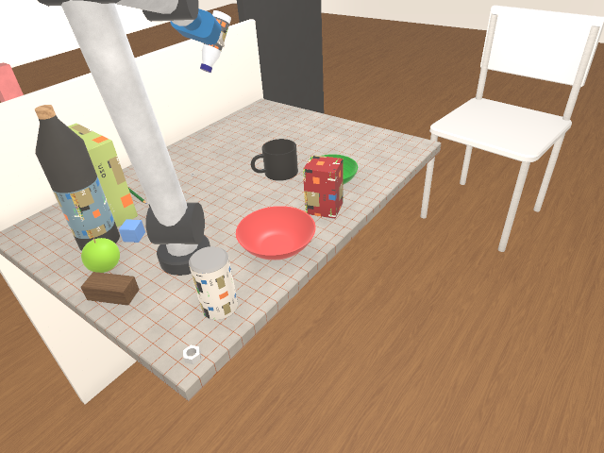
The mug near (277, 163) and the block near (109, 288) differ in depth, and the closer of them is the block.
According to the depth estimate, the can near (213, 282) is 73.8 centimetres from the camera.
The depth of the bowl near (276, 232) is 98.2 centimetres.
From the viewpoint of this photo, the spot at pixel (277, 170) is 114.6 centimetres away.
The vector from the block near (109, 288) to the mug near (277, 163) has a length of 50.6 centimetres.
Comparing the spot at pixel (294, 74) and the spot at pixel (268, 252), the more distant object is the spot at pixel (294, 74).
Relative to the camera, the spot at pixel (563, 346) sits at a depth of 151.1 centimetres.
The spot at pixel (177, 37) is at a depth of 505.5 centimetres.
